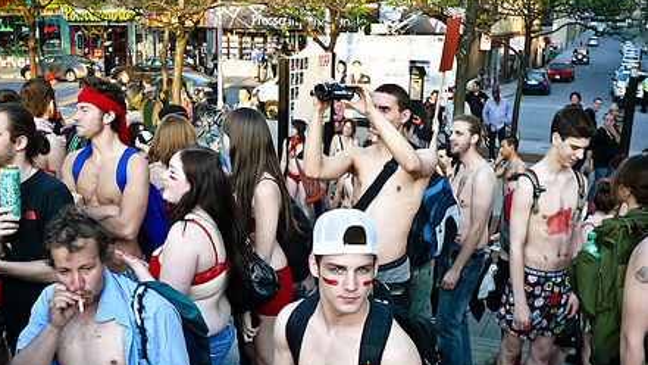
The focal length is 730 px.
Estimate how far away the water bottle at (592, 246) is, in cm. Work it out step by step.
Endpoints: (596, 232), (586, 252)
Actual size ≈ 10.7 cm
Size in the image = √((596 - 586)² + (252 - 232)²) = 22 px
Distance from the camera = focal length × actual size / size in the image = 730 × 10.7 / 22 = 355.0 cm
